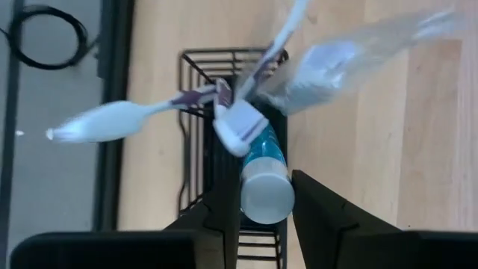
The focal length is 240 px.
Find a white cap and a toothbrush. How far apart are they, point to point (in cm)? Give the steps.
White cap: pixel (267, 196), depth ~ 9.0 cm
Toothbrush: pixel (115, 119), depth ~ 8.7 cm
Offset in the image plane ~ 6.2 cm
Depth offset = 9.0 - 8.7 = 0.3 cm
Distance = sqrt(offset in the image plane**2 + depth offset**2) = sqrt(6.2**2 + 0.3**2) = 6.2 cm
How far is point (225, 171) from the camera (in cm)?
23.7
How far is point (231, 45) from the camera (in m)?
0.25
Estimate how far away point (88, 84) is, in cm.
26.4
